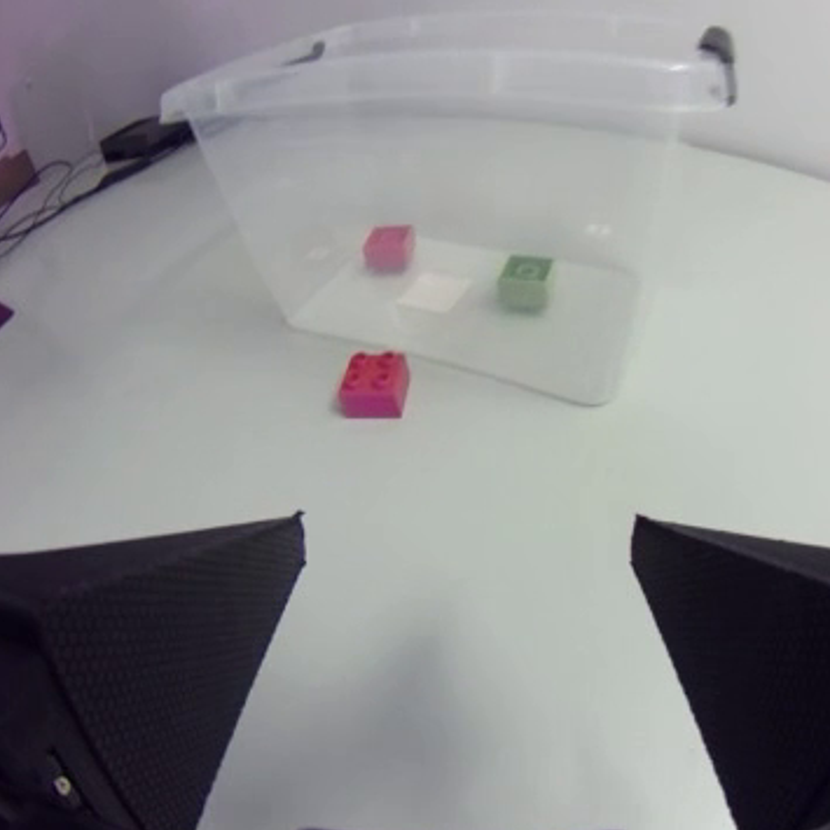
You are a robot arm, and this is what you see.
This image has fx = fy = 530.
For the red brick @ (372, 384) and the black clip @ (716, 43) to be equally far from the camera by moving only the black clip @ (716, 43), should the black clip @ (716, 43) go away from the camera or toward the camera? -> away from the camera
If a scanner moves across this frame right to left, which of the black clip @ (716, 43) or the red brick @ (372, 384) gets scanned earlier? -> the black clip
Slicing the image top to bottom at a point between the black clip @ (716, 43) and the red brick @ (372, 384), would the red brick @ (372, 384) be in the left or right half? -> left
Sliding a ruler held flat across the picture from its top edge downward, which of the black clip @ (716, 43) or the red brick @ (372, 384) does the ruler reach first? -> the black clip
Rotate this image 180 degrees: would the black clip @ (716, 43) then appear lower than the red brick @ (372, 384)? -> yes
